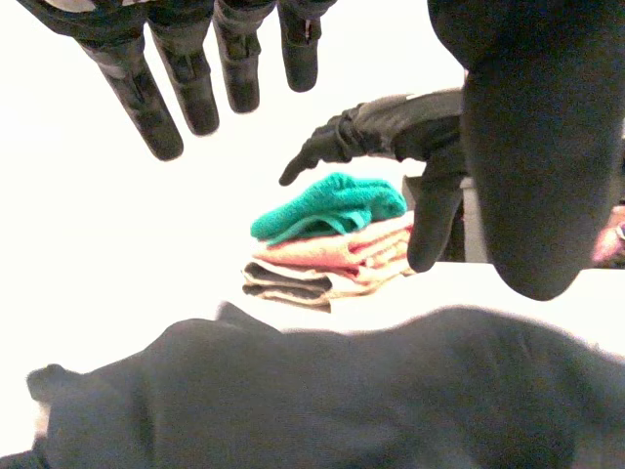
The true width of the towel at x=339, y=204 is 0.070m.
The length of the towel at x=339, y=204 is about 0.220m.
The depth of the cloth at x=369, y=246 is 0.505m.
